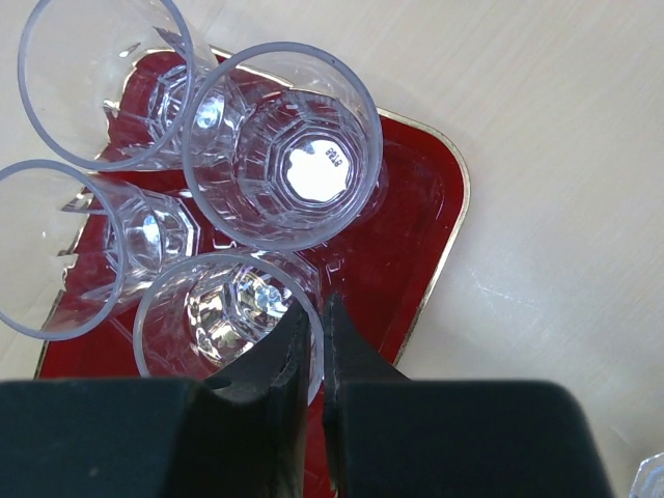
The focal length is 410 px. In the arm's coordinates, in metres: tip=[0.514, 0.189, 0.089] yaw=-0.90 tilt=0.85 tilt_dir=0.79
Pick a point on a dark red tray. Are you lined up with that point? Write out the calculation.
Dark red tray: pixel (384, 264)
Where the gripper would land if lowered straight down: (338, 287)
Offset right in the image ≈ 0.023 m
Offset up in the image ≈ 0.011 m
Image right, in the arm's axes = (cos(yaw), sin(yaw)) = (cos(-0.90), sin(-0.90)) = (0.622, -0.783)
Image up, in the arm's axes = (-sin(yaw), cos(yaw)) = (0.783, 0.622)
Move = offset right × image right + offset up × image up = 0.023 × (0.622, -0.783) + 0.011 × (0.783, 0.622) = (0.023, -0.011) m
Target = tip + move = (0.514, 0.189) + (0.023, -0.011) = (0.537, 0.178) m
Distance to move = √(0.023² + (-0.011)²) = 0.025 m
Lined up (within 0.02 m)? 0.025 ≥ 0.02, so no
